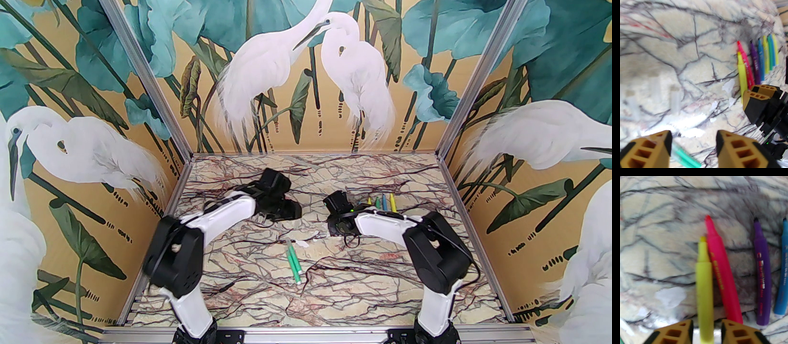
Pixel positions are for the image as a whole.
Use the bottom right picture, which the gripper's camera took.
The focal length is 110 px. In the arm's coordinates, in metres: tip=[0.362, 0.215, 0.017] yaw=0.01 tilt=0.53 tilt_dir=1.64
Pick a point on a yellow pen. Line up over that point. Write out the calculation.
Yellow pen: at (704, 282)
Where the gripper would land: (710, 313)
Gap right in the picture ≈ -0.006 m
Gap up in the picture ≈ 0.030 m
Picture right, in the arm's axes = (cos(yaw), sin(yaw)) = (cos(0.01), sin(0.01)) = (1.000, 0.010)
Picture up, in the arm's axes = (-sin(yaw), cos(yaw)) = (-0.010, 1.000)
Move = gap right × picture right + gap up × picture up = -0.006 × (1.000, 0.010) + 0.030 × (-0.010, 1.000) = (-0.006, 0.030) m
Goal = tip + move = (0.362, 0.215) + (-0.006, 0.030) = (0.356, 0.245) m
Distance to move = √((-0.006)² + 0.030²) = 0.031 m
Lined up before the move (within 0.02 m)? 0.031 ≥ 0.02, so no
